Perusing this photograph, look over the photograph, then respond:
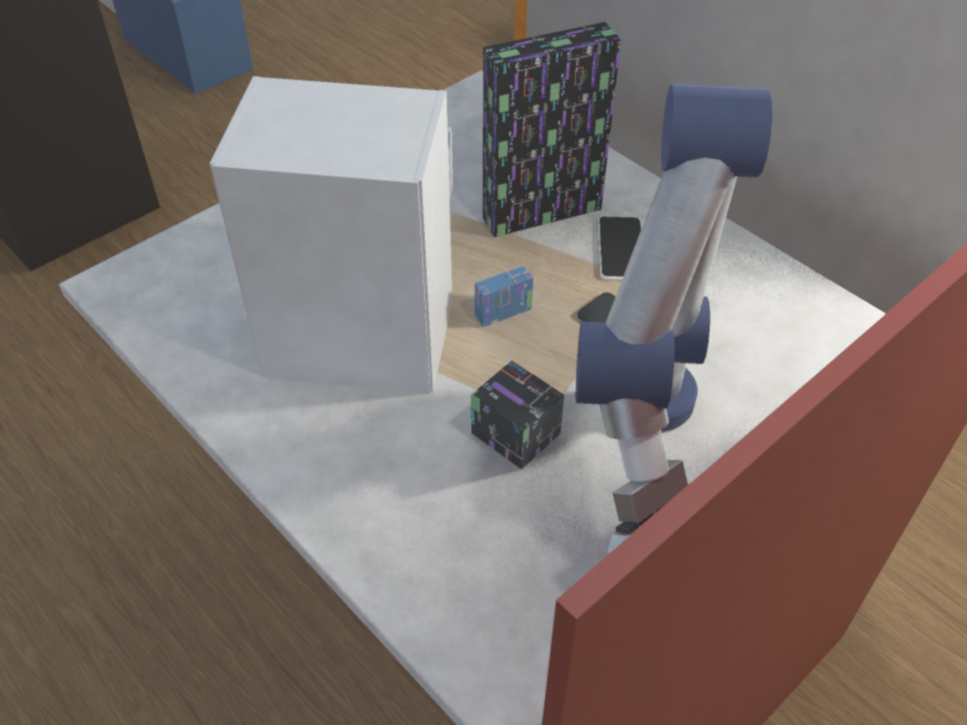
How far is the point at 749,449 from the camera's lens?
78.6 centimetres

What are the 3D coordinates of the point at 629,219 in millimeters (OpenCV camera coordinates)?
(236, -231, 1629)

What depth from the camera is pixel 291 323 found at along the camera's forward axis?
1.32m

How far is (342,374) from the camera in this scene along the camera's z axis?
138.5 centimetres

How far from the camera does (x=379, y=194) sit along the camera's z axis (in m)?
1.14

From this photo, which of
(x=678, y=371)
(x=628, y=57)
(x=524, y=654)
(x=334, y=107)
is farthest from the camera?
(x=628, y=57)

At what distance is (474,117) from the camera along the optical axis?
1.83m

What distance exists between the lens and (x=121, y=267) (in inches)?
61.49

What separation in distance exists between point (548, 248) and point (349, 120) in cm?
48.5

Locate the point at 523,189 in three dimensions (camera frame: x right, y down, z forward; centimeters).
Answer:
(6.2, -26.8, 155.9)

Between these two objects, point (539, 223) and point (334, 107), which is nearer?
point (334, 107)

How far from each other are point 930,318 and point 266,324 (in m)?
0.80

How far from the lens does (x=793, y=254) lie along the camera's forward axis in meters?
1.75

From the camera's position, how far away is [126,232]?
2.83m

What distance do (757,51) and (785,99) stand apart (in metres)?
0.09

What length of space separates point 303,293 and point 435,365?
8.70 inches

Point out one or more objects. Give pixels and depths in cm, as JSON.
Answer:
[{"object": "phone", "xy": [617, 244], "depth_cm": 158.7}]

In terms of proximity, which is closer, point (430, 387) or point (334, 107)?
point (334, 107)
